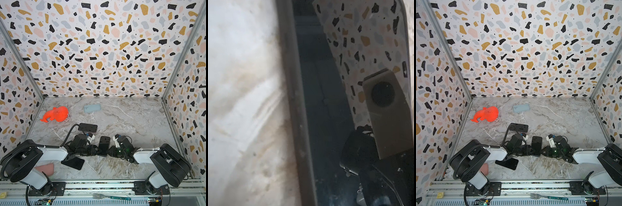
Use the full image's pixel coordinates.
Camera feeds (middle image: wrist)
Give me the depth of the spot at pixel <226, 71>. 3.3 in
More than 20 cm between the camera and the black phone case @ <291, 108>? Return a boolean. False
